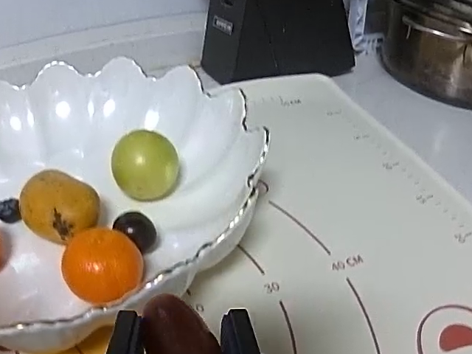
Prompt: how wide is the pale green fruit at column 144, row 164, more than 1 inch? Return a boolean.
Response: True

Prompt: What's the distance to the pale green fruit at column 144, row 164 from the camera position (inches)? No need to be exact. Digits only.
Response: 12

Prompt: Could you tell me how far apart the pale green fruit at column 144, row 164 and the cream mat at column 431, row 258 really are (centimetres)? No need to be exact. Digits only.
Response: 21

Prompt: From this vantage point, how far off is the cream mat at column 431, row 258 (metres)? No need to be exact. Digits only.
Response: 0.28

